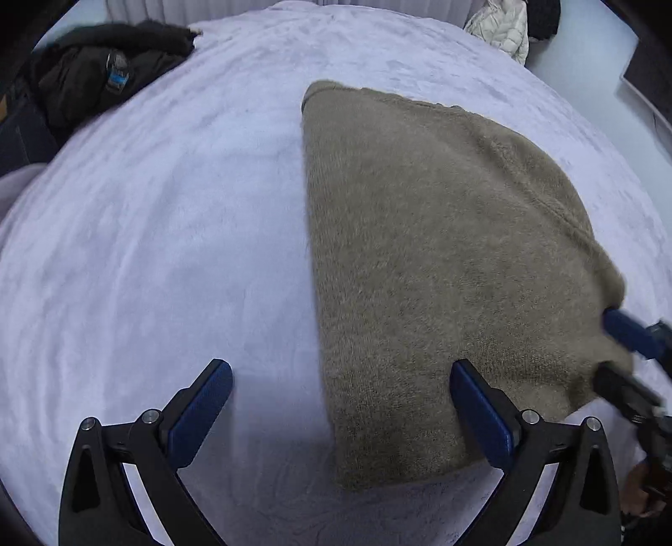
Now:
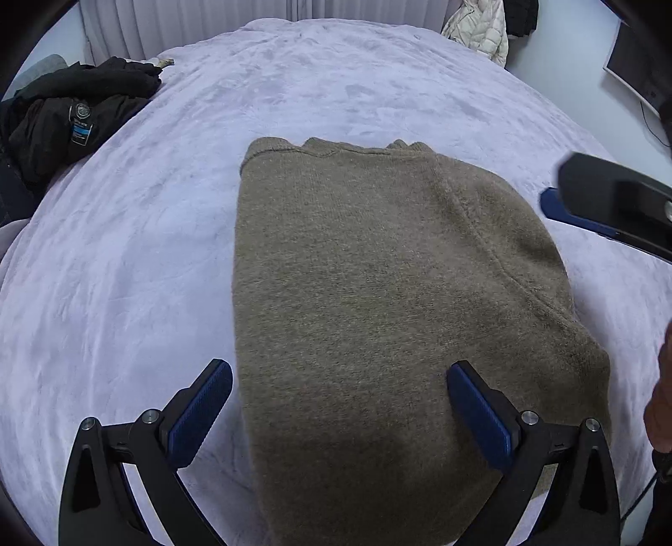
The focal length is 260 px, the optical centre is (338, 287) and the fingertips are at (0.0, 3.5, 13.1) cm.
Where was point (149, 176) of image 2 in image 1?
[199, 110]
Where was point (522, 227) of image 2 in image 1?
[548, 172]
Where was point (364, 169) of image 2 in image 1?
[414, 115]
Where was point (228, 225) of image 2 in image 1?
[291, 146]
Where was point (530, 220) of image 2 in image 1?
[554, 169]
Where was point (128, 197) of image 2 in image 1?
[175, 128]
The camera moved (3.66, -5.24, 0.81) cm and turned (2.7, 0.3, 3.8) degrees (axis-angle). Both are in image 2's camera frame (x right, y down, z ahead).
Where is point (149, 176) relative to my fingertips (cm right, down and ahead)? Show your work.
Same point in image 1: (199, 110)
Lens distortion: too large to triangulate
Depth ≈ 20.5 cm
Right of the camera ≈ -20.2 cm
Down from the camera ≈ -11.9 cm
From the fingertips = (right, down, depth) - fingertips = (-20.2, -11.9, 20.5) - (0.0, 3.5, 13.1) = (-20.2, -15.4, 7.4) cm
Is that point where the fingertips would close? no
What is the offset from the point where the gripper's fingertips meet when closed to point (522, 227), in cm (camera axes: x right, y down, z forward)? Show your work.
Same point in image 1: (548, 172)
Lens distortion: too large to triangulate
Depth ≈ 14.2 cm
Right of the camera ≈ 12.7 cm
Down from the camera ≈ -4.1 cm
From the fingertips = (right, down, depth) - fingertips = (12.7, -4.1, 14.2) - (0.0, 3.5, 13.1) = (12.7, -7.6, 1.1) cm
Is that point where the fingertips would close? no
